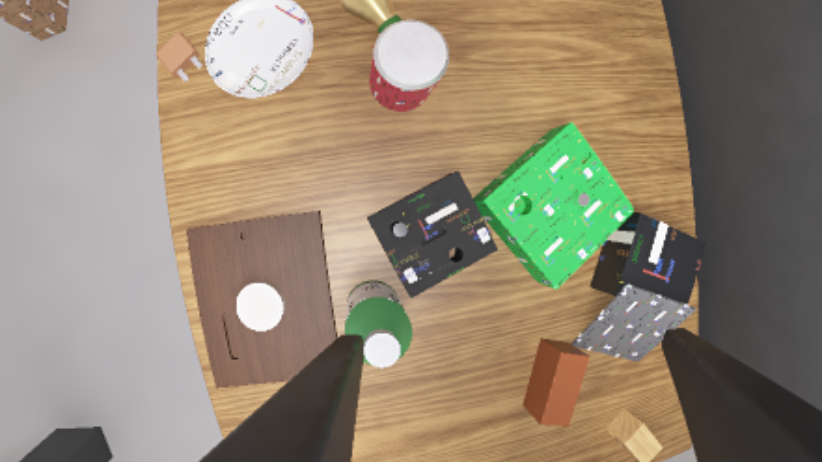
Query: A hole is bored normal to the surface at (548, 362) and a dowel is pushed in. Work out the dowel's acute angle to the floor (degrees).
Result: 1
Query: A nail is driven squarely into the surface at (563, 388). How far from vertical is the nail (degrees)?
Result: 1
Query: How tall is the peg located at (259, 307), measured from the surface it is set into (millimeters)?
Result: 19
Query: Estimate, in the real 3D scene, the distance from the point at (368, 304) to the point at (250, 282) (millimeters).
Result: 167
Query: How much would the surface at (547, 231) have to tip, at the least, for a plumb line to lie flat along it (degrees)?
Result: 90
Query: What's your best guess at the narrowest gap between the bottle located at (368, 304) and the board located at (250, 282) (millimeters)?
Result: 15
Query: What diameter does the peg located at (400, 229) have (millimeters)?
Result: 14
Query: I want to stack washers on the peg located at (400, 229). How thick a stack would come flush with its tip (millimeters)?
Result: 41
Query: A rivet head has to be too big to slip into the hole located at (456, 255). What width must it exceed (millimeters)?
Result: 16
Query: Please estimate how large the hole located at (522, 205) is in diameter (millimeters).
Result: 23
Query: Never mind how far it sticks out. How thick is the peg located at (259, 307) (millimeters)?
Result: 54
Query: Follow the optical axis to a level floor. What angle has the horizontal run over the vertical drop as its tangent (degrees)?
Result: 8
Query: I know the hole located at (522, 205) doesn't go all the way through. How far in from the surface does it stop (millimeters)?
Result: 23
